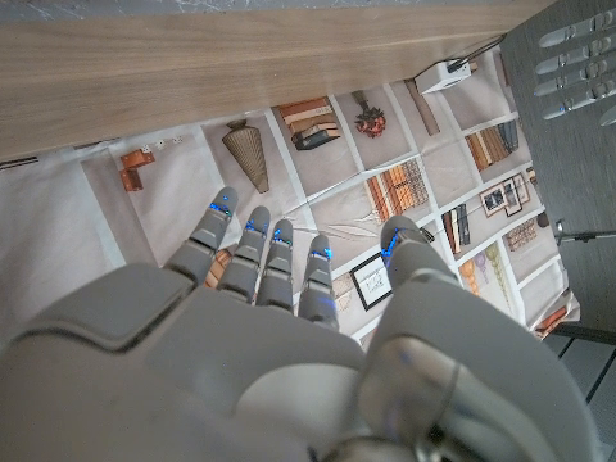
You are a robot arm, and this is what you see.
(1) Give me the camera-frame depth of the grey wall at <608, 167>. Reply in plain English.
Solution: From the lens, the grey wall at <608, 167> is about 155.3 centimetres away.
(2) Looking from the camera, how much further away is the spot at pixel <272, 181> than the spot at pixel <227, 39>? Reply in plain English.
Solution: Relative to the spot at pixel <227, 39>, the spot at pixel <272, 181> is further back by 23.7 centimetres.
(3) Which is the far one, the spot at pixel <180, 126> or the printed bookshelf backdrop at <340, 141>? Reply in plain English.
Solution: Between the printed bookshelf backdrop at <340, 141> and the spot at pixel <180, 126>, the one that lies farther from the camera is the printed bookshelf backdrop at <340, 141>.
